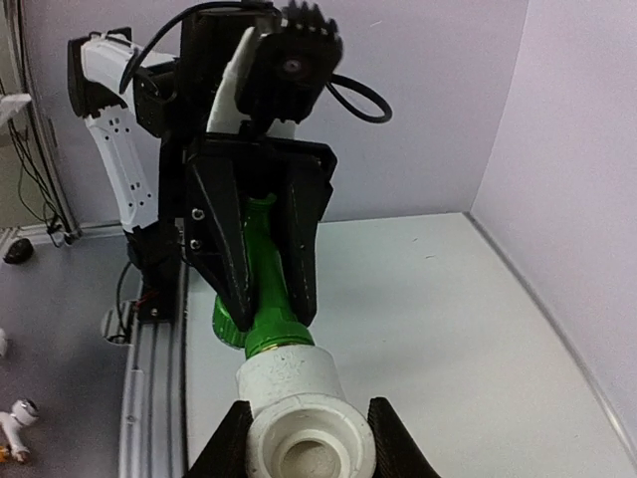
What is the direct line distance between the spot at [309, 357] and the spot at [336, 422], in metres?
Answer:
0.03 m
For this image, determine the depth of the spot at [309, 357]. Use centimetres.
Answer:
11 cm
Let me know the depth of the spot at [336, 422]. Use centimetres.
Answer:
8 cm
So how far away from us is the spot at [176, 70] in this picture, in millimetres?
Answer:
227 mm
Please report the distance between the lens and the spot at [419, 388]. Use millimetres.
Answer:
491 mm
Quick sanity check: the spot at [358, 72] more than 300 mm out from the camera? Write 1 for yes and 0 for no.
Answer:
1
